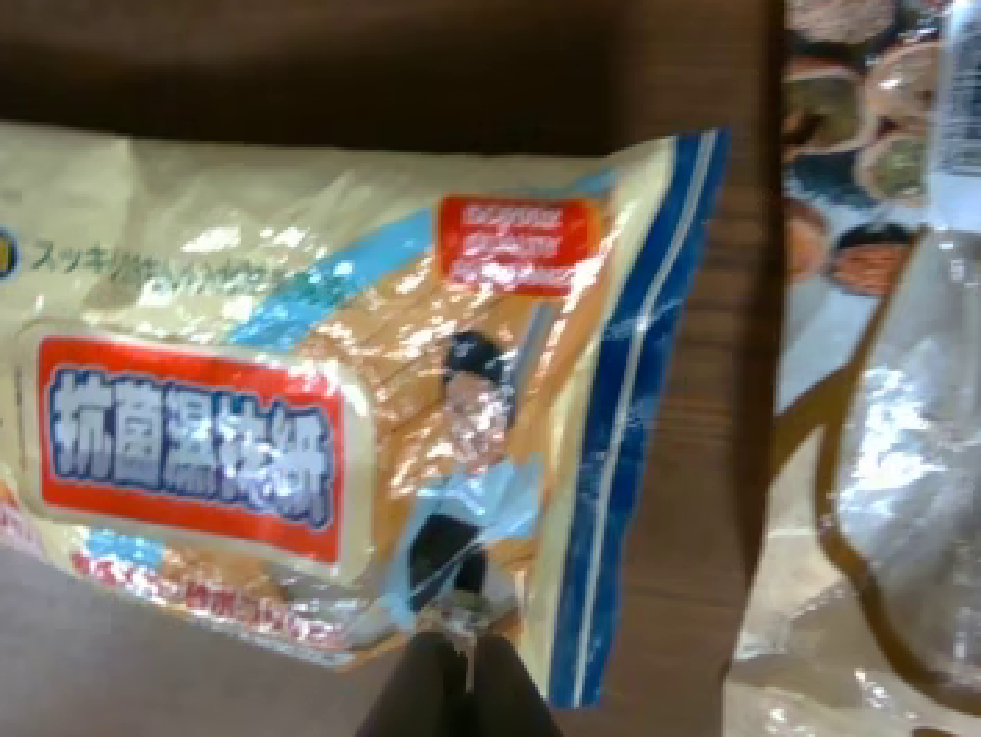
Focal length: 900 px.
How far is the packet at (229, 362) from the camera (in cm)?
21.0
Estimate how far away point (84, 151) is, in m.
0.203
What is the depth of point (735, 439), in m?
0.206
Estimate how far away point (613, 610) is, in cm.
19.9
